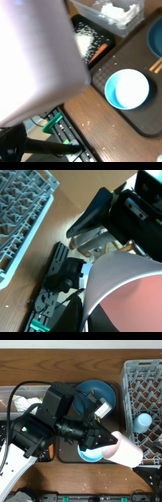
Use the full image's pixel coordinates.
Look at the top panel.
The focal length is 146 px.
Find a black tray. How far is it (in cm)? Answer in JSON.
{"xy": [82, 40], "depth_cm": 63.1}
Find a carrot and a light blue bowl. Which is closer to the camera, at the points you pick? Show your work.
Carrot: at (98, 53), depth ~ 52.6 cm
Light blue bowl: at (127, 88), depth ~ 44.9 cm
Depths: 44.9 < 52.6
Closer: light blue bowl
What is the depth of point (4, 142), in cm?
7.5
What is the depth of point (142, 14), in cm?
51.9
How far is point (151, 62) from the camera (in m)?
0.461
